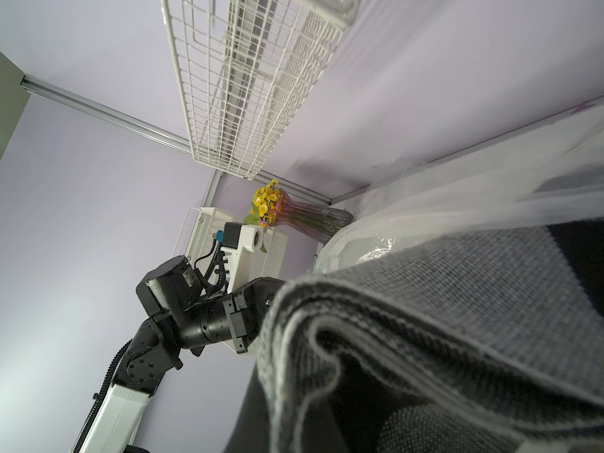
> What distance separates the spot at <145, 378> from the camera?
33.7cm
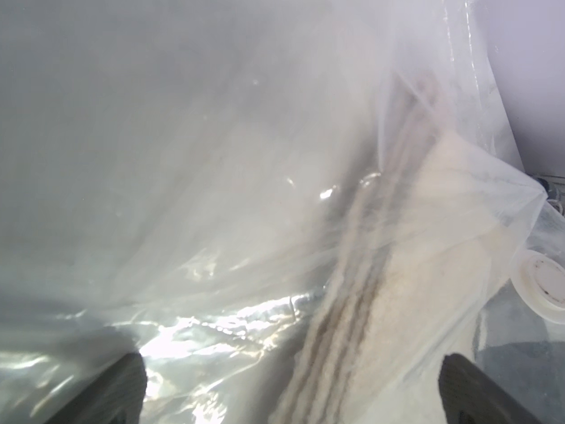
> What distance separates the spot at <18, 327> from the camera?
7.7cm
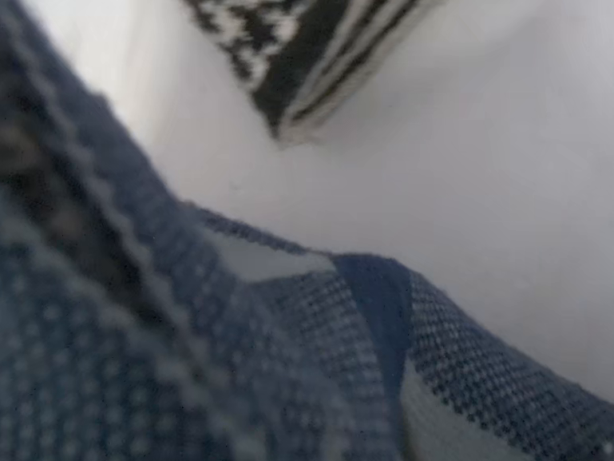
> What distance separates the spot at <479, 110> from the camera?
20.2cm
